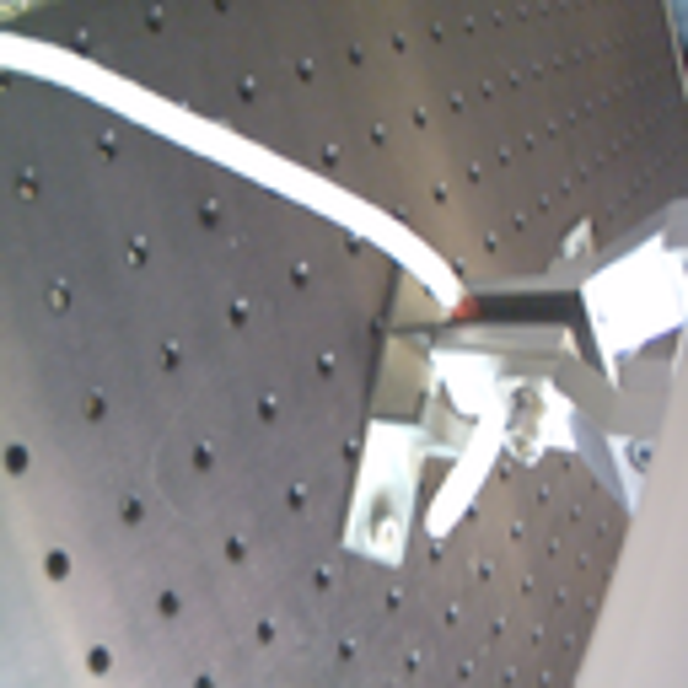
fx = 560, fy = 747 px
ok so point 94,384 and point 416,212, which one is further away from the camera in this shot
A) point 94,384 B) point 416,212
B)

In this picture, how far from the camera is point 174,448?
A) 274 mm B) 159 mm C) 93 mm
B)

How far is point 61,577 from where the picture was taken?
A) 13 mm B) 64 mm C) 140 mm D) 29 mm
C)

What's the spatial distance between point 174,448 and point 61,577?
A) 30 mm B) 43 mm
B)

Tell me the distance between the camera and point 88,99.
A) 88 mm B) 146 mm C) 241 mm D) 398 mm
B)

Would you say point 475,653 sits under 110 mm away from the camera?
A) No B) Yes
A)

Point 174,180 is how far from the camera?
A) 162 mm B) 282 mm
A)

